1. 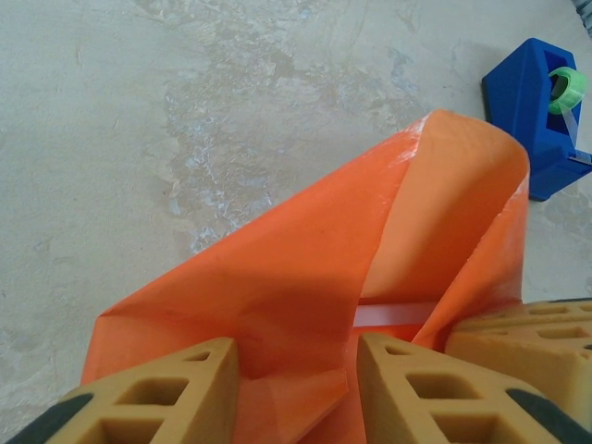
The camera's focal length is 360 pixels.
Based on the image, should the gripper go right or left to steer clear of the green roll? left
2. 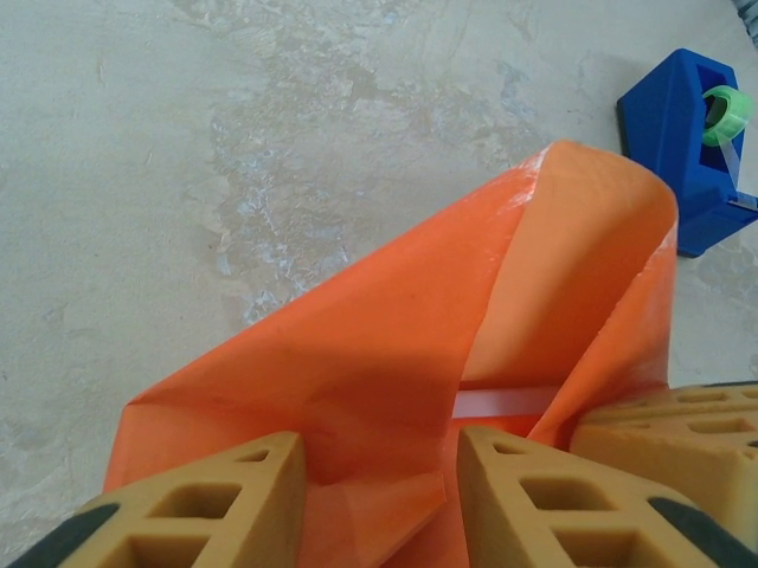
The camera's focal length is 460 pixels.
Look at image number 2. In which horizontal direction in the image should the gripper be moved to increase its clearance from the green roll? left
